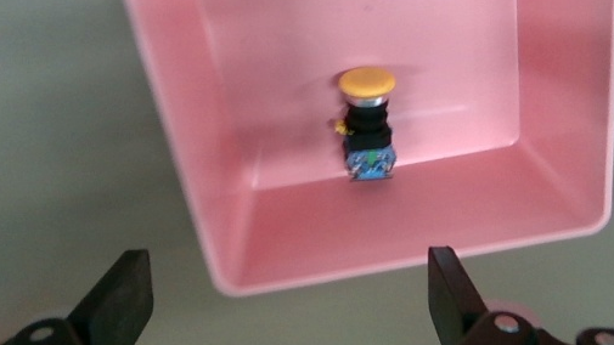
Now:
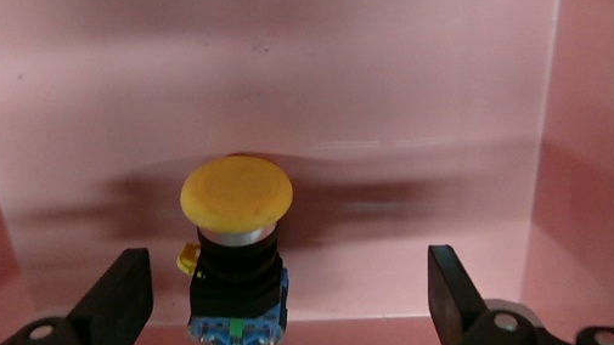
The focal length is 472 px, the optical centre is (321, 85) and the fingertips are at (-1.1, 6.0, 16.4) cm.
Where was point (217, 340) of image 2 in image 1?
[360, 168]
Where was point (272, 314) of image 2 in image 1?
[389, 148]
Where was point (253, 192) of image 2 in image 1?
[376, 78]
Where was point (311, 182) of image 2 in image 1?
[401, 79]
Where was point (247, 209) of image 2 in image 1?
[374, 85]
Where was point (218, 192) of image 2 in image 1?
[357, 80]
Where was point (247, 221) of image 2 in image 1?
[375, 91]
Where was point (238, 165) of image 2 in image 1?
[363, 70]
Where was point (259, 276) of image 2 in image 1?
[381, 126]
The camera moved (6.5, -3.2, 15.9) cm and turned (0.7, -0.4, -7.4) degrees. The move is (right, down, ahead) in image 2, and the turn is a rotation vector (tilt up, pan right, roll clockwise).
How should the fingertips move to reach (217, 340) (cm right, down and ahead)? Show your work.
Same point in image 1: (360, 168)
Lens distortion: small
Corrected for the turn = (360, 168) rotated by (-0.7, 0.4, 7.4) degrees = (352, 179)
Shift in y = 179 - 340 = -161 px
Pixels from centre = 179 - 85 = 94 px
Depth = (focal length * move down - pixels from centre * move ahead) / shift = (472 * (-3.2) - 94 * 15.9) / (-161) = (-1510.4 - 1494.6) / (-161) = -3005 / (-161) = 18.7 cm
Right of the camera: about -4.2 cm
Down from the camera: about 10.3 cm
From the fingertips = (right, down, depth) - fingertips = (-4.2, 10.3, 18.7) - (-1.1, 6.0, 16.4) = (-3.1, 4.3, 2.3) cm
Between the fingers? no
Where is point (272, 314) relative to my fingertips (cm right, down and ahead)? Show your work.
Same point in image 1: (389, 148)
Lens distortion: small
Corrected for the turn = (389, 148) rotated by (-0.7, 0.4, 7.4) degrees = (383, 162)
Shift in y = 162 - 314 = -152 px
Pixels from centre = 162 - 85 = 77 px
Depth = (focal length * move down - pixels from centre * move ahead) / shift = (472 * (-3.2) - 77 * 15.9) / (-152) = (-1510.4 - 1224.3) / (-152) = -2734.7 / (-152) = 18.0 cm
Right of the camera = (x - centre x) * depth / focal length = (272 - 321) * 18.0 / 472 = -1.9 cm
Down from the camera = (y - centre y) * depth / focal length = (314 - 85) * 18.0 / 472 = 8.7 cm
From the fingertips = (right, down, depth) - fingertips = (-1.9, 8.7, 18.0) - (-1.1, 6.0, 16.4) = (-0.8, 2.7, 1.6) cm
Between the fingers? no
